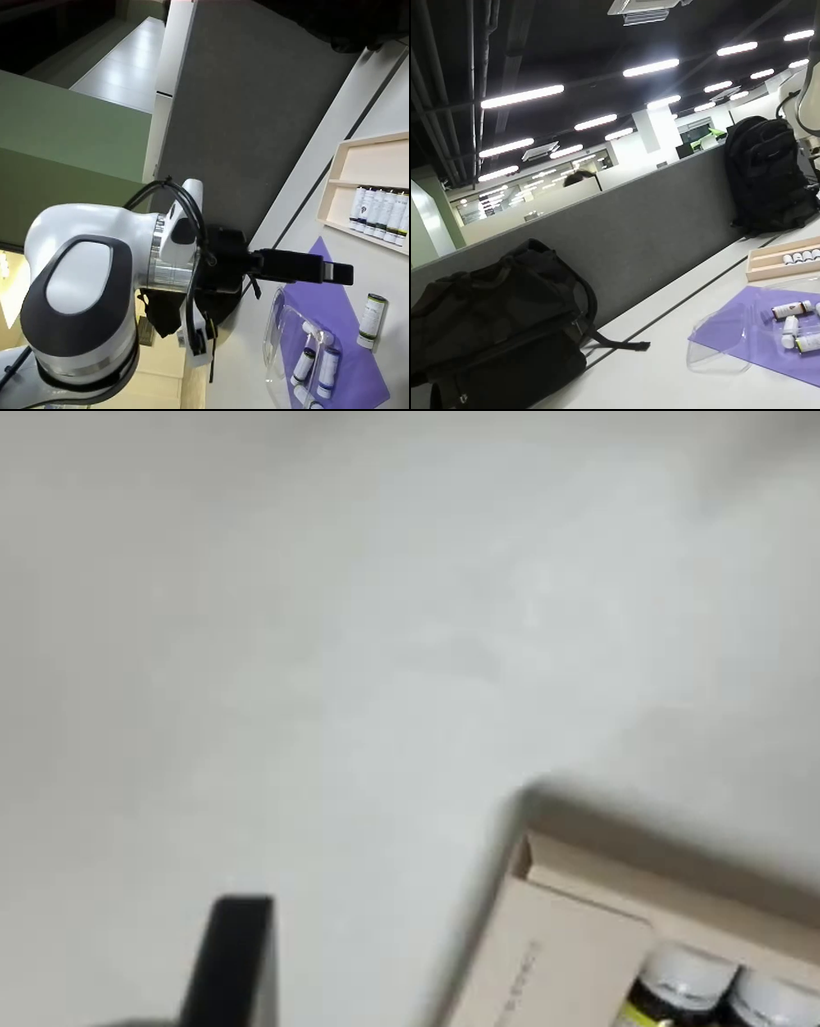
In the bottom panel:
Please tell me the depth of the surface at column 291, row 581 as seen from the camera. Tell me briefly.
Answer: 29.5 cm or so.
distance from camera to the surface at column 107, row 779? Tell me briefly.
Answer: 31.5 cm from the camera.
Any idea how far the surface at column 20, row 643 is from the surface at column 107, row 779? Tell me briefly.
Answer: Around 3.8 cm.
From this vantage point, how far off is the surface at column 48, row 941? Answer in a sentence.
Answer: That's 33.4 cm.
